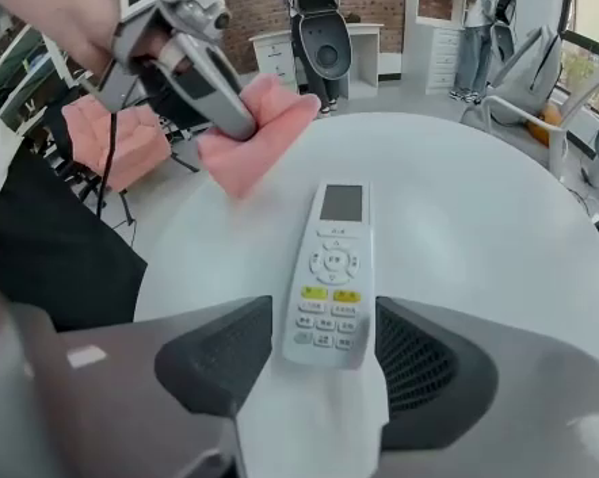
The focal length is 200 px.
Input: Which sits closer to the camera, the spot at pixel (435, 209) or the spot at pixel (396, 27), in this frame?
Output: spot at pixel (435, 209)
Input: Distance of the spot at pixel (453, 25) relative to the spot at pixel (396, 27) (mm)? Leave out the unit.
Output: 686
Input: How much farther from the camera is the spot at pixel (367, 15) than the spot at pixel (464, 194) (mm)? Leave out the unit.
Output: 1190
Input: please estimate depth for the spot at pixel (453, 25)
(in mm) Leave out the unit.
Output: 1058
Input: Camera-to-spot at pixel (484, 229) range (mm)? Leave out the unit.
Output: 156
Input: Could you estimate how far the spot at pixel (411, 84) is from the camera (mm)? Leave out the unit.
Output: 1788
